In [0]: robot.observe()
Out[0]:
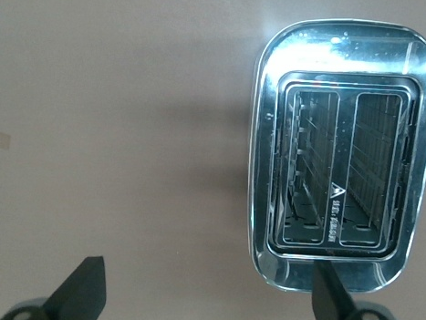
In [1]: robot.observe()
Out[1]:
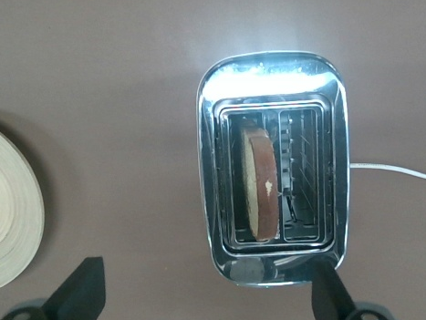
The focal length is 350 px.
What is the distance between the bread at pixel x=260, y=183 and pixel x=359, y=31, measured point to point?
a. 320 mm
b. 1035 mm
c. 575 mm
a
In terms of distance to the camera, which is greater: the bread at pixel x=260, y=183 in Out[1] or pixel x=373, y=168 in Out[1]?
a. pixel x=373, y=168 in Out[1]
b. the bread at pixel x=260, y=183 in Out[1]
a
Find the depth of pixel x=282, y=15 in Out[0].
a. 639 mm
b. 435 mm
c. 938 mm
b
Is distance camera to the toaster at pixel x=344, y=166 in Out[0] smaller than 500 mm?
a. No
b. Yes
b
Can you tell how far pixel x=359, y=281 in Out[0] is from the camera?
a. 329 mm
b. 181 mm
a
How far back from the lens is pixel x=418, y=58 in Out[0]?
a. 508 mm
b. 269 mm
b
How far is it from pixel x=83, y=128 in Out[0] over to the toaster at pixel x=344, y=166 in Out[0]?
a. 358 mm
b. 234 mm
a
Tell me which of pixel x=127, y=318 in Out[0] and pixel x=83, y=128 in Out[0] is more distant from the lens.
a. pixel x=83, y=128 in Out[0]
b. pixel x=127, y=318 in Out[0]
b
